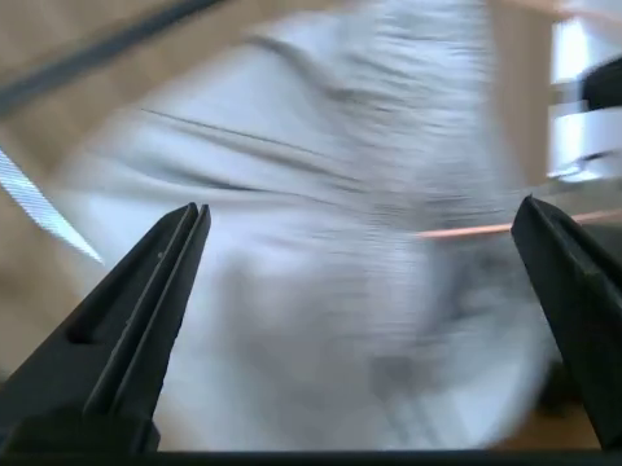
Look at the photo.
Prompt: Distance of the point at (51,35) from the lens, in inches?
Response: Close to 24.3 in.

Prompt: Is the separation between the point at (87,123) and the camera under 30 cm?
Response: no

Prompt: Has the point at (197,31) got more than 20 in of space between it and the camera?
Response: yes

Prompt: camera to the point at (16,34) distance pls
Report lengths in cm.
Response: I'd estimate 59.9 cm.

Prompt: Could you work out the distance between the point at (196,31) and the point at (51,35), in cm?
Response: Estimated: 21.3 cm.

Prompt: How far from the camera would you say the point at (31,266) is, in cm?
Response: The camera is 73.2 cm from the point at (31,266).

